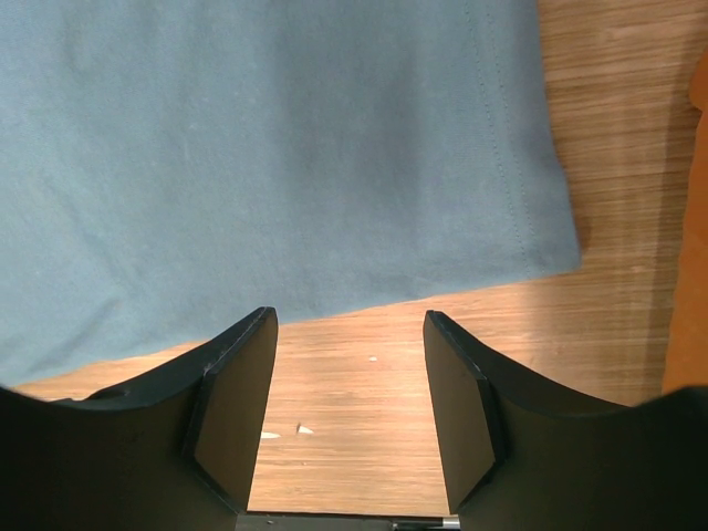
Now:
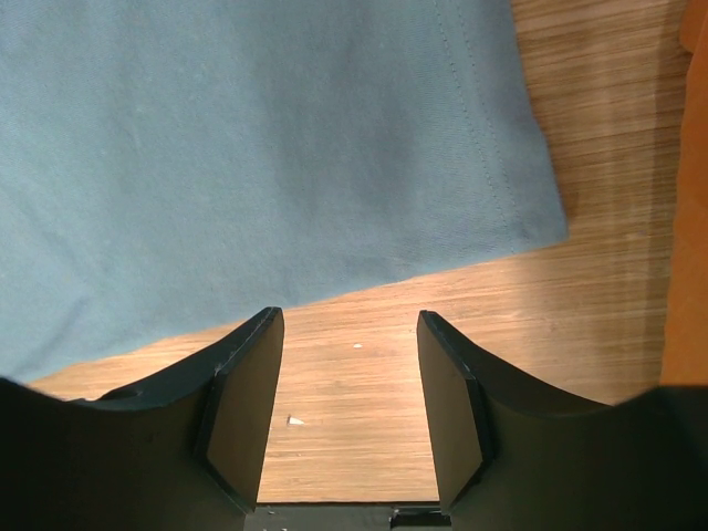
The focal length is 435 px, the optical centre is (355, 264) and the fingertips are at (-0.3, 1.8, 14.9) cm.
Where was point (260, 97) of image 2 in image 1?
[307, 123]
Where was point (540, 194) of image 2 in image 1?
[557, 225]
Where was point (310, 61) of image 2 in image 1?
[357, 94]
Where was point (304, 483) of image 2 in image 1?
[306, 493]
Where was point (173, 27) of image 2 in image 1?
[233, 55]
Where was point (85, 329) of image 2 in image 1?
[111, 329]
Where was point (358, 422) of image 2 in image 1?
[366, 433]
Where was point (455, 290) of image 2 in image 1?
[470, 310]
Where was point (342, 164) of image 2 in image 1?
[376, 188]
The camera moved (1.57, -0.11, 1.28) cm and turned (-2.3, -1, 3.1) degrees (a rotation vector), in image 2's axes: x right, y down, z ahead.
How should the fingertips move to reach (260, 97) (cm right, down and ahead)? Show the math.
Same point in image 1: (307, 123)
Lens distortion: small
Corrected for the turn = (307, 123) rotated by (2.3, 1, -3.1) degrees = (306, 106)
Parallax in x = 306 - 260 = 46 px
Pixels from centre = 306 - 355 = -49 px
Depth = (focal length · move right - pixels from centre · move ahead) / parallax = (435 · 1.57 - (-49) · 1.28) / 46 = (682.95 - (-62.72)) / 46 = 745.67 / 46 = 16.2 cm
Right of the camera = (x - centre x) · depth / focal length = (260 - 355) · 16.2 / 435 = -3.5 cm
Down from the camera = (y - centre y) · depth / focal length = (97 - 264) · 16.2 / 435 = -6.2 cm
From the fingertips = (right, down, depth) - fingertips = (-3.5, -6.2, 16.2) - (-0.3, 1.8, 14.9) = (-3.2, -8.0, 1.3) cm
Would the fingertips close on that exact spot? no
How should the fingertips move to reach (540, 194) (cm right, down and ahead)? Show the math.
Same point in image 1: (557, 225)
Lens distortion: small
Corrected for the turn = (557, 225) rotated by (2.3, 1, -3.1) degrees = (564, 196)
Parallax in x = 564 - 540 = 24 px
Pixels from centre = 564 - 355 = 209 px
Depth = (focal length · move right - pixels from centre · move ahead) / parallax = (435 · 1.57 - 209 · 1.28) / 24 = (682.95 - 267.52) / 24 = 415.43 / 24 = 17.3 cm
Right of the camera = (x - centre x) · depth / focal length = (540 - 355) · 17.3 / 435 = 7.4 cm
Down from the camera = (y - centre y) · depth / focal length = (194 - 264) · 17.3 / 435 = -2.8 cm
From the fingertips = (right, down, depth) - fingertips = (7.4, -2.8, 17.3) - (-0.3, 1.8, 14.9) = (7.7, -4.6, 2.4) cm
Would the fingertips close on that exact spot? no
